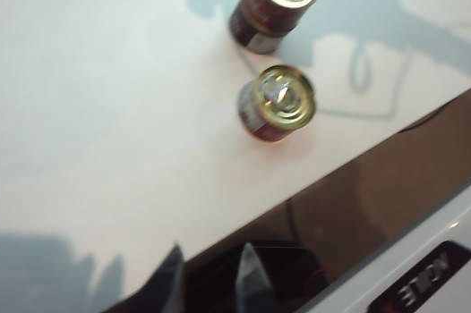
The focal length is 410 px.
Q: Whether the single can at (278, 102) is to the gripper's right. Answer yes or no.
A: yes
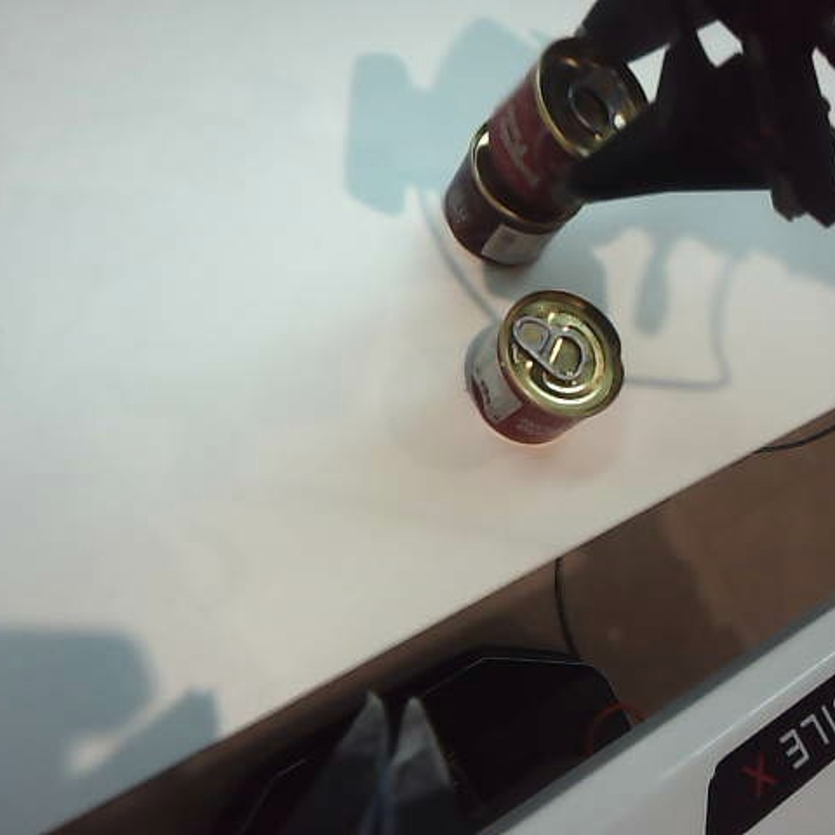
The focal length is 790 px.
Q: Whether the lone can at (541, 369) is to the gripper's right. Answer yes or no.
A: yes
